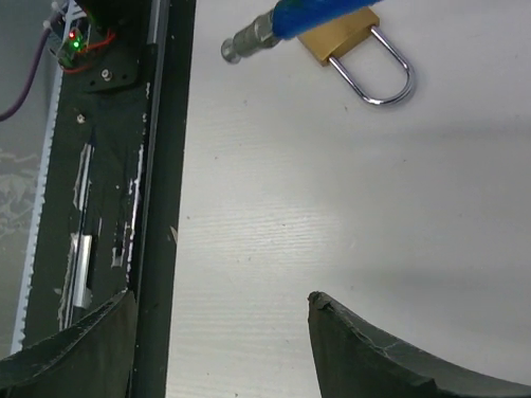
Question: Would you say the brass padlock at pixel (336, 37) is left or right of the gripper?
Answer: Right for the brass padlock at pixel (336, 37).

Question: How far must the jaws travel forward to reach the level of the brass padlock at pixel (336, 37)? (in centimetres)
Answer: 27.3 centimetres forward.

